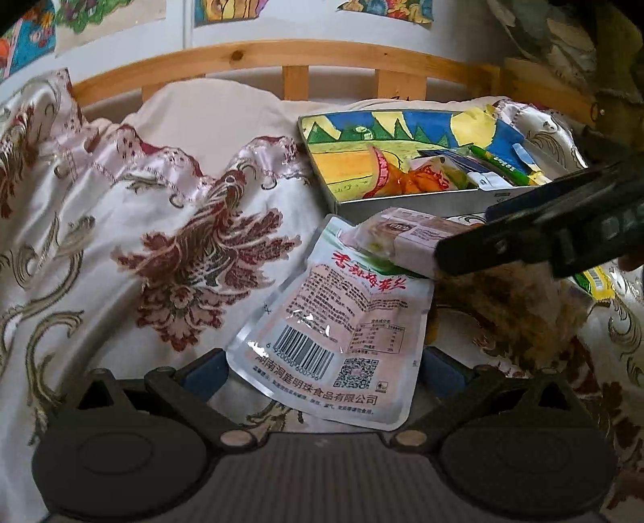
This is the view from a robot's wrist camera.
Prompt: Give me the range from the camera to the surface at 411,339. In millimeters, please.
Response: I'd say 158 millimeters.

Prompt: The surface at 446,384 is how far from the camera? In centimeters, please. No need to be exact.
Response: It's about 11 centimeters away.

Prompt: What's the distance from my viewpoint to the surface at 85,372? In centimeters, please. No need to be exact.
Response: It's about 10 centimeters away.

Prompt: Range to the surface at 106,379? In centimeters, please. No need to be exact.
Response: I'd say 7 centimeters.

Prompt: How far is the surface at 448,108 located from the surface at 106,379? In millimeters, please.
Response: Around 611 millimeters, point to point.

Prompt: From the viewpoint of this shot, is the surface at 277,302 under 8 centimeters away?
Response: nope

